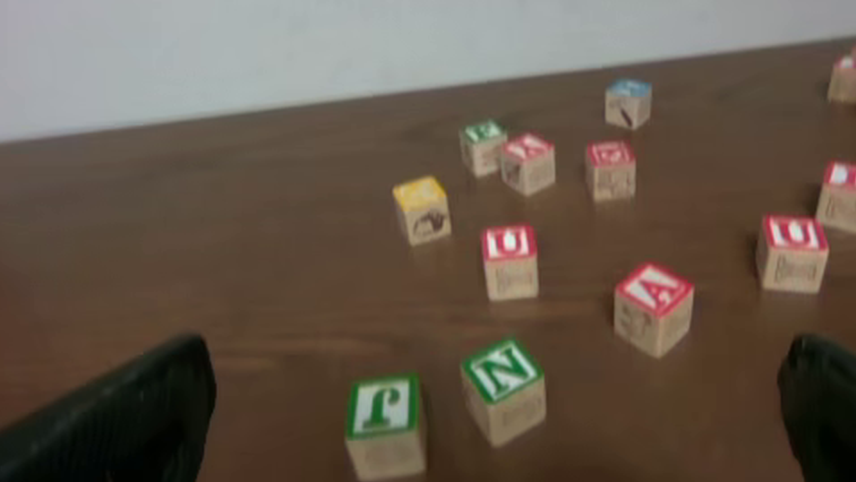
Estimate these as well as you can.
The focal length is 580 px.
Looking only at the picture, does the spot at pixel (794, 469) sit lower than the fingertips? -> Yes.
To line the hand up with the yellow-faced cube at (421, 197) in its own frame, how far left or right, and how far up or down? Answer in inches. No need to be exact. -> 2 in left and 5 in down.
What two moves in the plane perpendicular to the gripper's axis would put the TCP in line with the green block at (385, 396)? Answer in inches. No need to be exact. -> 2 in left and 5 in down.
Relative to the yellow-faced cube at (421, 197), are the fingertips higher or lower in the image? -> Lower.
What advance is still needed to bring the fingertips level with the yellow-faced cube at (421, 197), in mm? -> Approx. 267 mm.
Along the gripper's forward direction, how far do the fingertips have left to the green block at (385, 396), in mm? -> Approx. 112 mm.
